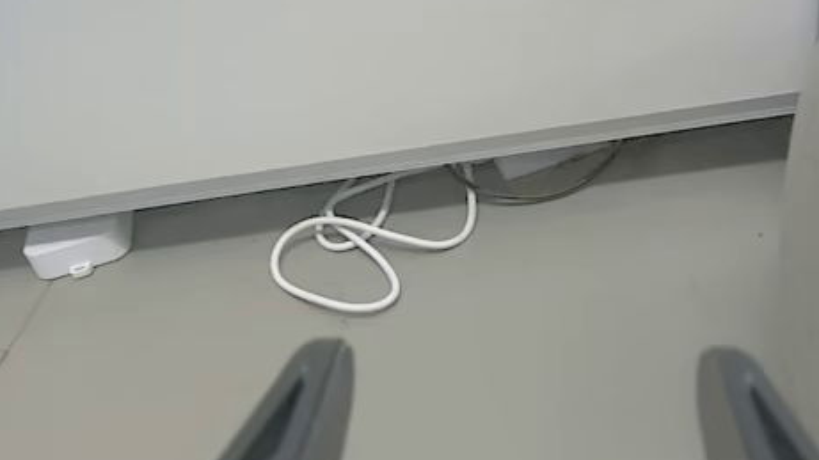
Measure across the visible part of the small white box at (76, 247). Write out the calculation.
True size ≈ 9.8 cm
Edges: (26, 255), (129, 240)
Size in pixels = √((129 - 26)² + (255 - 240)²) = 104 px
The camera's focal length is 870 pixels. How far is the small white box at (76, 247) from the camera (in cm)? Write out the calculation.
Depth = focal length · true size / size in pixels = 870 · 9.8 / 104 = 82.0 cm
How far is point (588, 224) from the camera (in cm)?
76.5
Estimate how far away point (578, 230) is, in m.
0.76
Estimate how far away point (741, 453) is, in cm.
8.5
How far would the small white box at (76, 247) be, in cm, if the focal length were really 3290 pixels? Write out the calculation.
Depth = focal length · true size / size in pixels = 3290 · 9.8 / 104 = 310.0 cm
